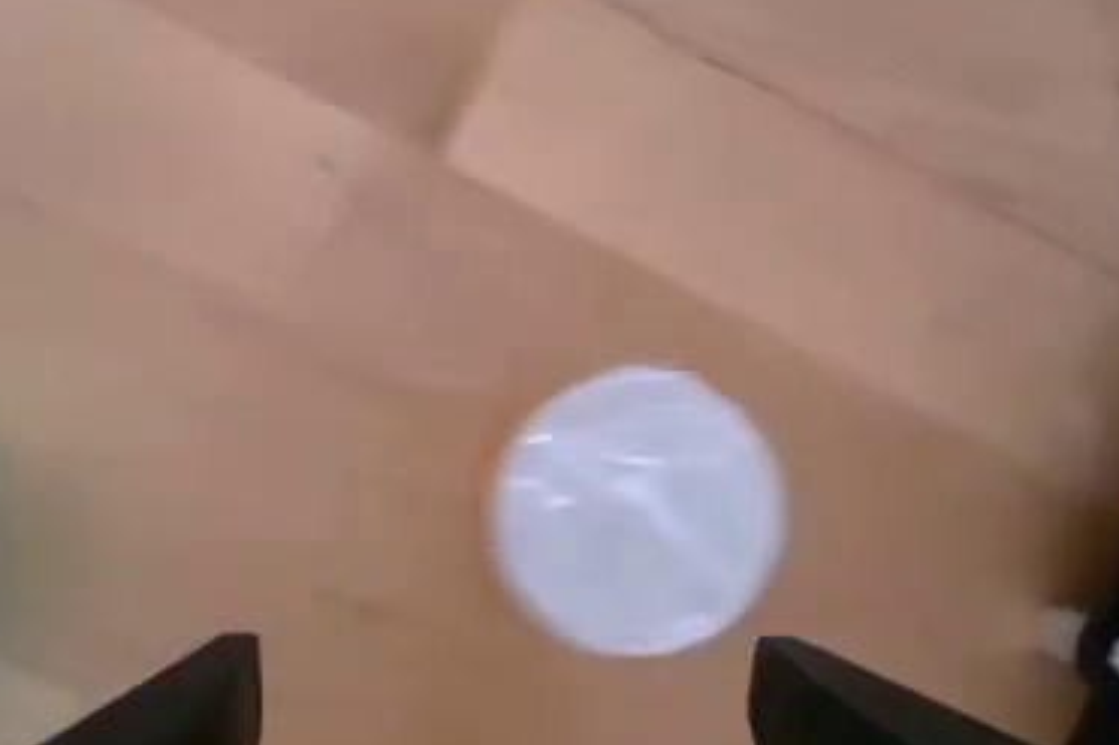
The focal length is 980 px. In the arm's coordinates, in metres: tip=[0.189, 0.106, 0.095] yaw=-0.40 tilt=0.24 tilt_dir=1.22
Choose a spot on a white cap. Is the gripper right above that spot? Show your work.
White cap: pixel (643, 490)
Spot straight below the gripper: (482, 523)
Offset right in the image ≈ 0.023 m
Offset up in the image ≈ 0.014 m
Image right, in the arm's axes = (cos(yaw), sin(yaw)) = (cos(-0.40), sin(-0.40)) = (0.921, -0.389)
Image up, in the arm's axes = (-sin(yaw), cos(yaw)) = (0.389, 0.921)
Move = offset right × image right + offset up × image up = 0.023 × (0.921, -0.389) + 0.014 × (0.389, 0.921) = (0.027, 0.004) m
New position = tip + move = (0.189, 0.106) + (0.027, 0.004) = (0.216, 0.110) m
Length of the move = √(0.027² + 0.004²) = 0.027 m
Lined up (within 0.02 m)? 0.027 ≥ 0.02, so no
